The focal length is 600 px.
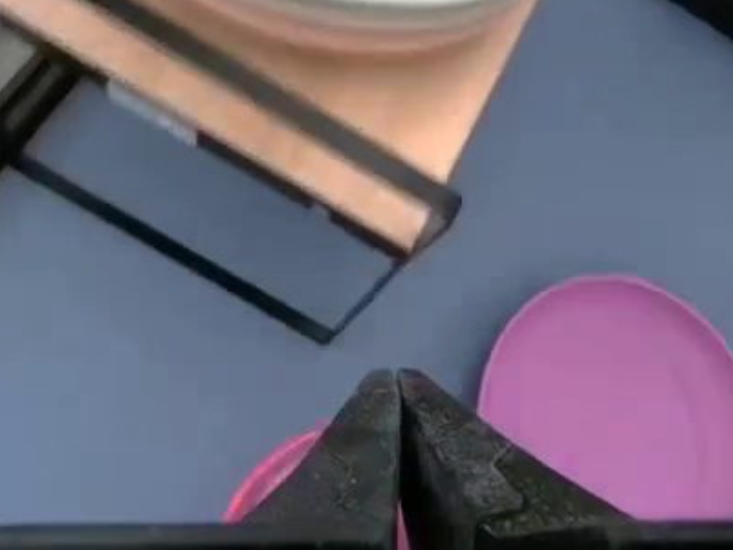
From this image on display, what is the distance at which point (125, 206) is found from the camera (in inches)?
12.80

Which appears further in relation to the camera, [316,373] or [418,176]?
[316,373]

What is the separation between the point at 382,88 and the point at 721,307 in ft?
1.06

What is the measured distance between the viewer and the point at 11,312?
0.29 metres

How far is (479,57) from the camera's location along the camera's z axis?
0.757 feet

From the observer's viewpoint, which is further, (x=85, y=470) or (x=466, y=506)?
(x=85, y=470)

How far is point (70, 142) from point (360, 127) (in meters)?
0.20

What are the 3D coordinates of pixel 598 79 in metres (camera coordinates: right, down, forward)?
(0.169, -0.142, 0.440)

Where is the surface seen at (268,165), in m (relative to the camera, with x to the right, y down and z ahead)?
(-0.032, -0.036, 0.196)

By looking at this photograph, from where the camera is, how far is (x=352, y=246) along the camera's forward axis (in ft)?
1.16

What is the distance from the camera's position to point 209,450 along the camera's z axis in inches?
11.91

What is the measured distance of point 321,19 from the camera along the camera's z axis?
6.89 inches

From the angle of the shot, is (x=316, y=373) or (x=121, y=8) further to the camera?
(x=316, y=373)

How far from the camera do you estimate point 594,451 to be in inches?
14.00

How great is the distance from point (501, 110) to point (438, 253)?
117 mm

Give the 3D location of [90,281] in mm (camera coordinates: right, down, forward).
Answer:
(-146, 3, 310)

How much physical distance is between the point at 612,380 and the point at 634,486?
6.4 centimetres

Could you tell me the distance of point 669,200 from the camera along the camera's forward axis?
1.403 feet

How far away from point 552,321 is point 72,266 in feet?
0.91

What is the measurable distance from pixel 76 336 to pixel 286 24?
0.20m

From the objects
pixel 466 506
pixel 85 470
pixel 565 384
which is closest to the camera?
pixel 466 506

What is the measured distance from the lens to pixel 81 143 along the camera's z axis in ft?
1.07

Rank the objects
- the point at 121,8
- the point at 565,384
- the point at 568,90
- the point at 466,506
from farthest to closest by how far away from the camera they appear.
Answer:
the point at 568,90 > the point at 565,384 > the point at 121,8 > the point at 466,506
